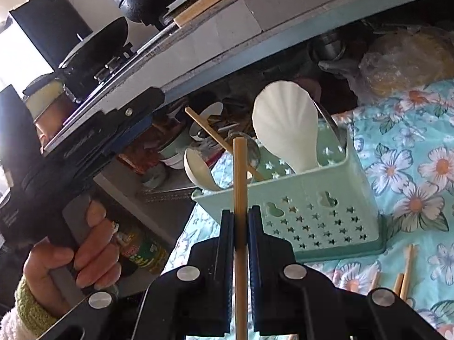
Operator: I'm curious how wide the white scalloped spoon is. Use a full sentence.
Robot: Edge to edge, the white scalloped spoon spans 2.6 inches.
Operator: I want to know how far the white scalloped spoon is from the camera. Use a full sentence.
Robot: The distance from the camera to the white scalloped spoon comes out to 10.9 inches.
